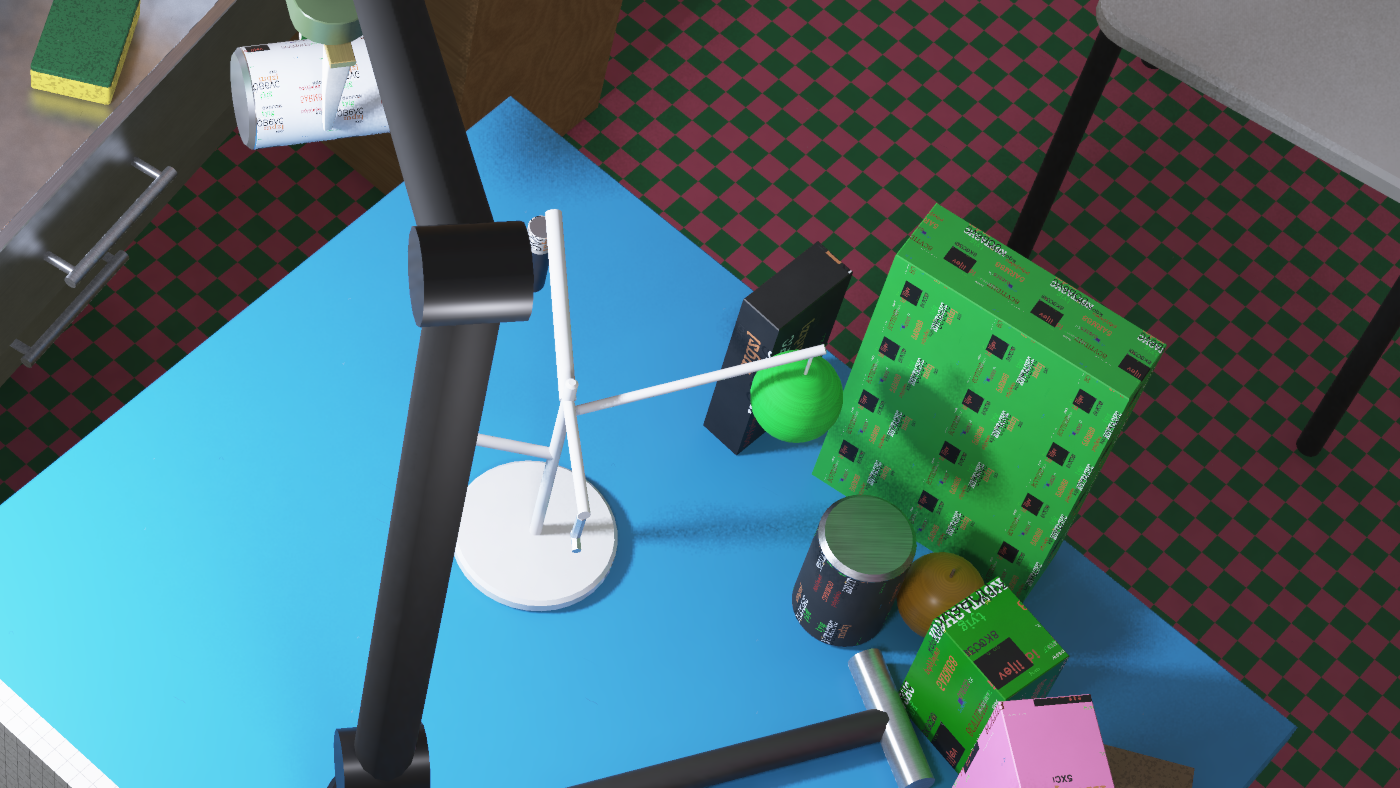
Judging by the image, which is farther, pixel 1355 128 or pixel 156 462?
pixel 1355 128

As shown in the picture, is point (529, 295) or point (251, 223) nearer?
point (529, 295)

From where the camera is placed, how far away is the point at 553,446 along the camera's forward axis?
2276mm

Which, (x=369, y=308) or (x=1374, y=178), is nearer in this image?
(x=369, y=308)

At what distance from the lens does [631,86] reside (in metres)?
3.57

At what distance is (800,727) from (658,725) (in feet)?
0.34

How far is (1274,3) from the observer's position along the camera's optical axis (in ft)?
10.43

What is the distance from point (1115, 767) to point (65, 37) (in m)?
1.06

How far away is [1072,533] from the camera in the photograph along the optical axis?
3.35 metres

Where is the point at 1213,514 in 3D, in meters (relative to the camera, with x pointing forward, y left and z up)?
(3.395, -0.551, -0.129)

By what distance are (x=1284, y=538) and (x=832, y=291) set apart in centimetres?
119.0

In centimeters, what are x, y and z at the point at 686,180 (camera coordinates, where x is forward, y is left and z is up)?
(351.6, 1.5, 23.7)

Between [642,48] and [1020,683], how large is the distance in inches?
59.52

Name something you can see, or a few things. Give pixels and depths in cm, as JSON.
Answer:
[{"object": "can", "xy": [853, 570], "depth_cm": 230.0}, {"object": "ball", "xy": [797, 399], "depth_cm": 223.4}]

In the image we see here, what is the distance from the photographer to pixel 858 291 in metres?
3.47

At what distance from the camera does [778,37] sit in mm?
3648

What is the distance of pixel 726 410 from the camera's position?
243.7 cm

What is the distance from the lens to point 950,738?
233.2cm
